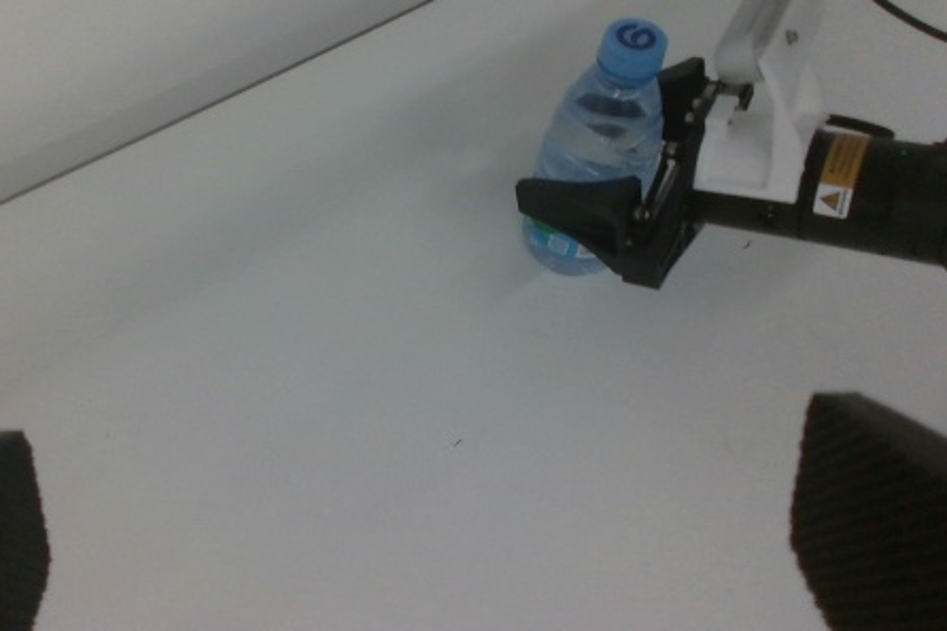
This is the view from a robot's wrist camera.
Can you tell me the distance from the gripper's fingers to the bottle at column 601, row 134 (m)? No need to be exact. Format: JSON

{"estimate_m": 0.40}

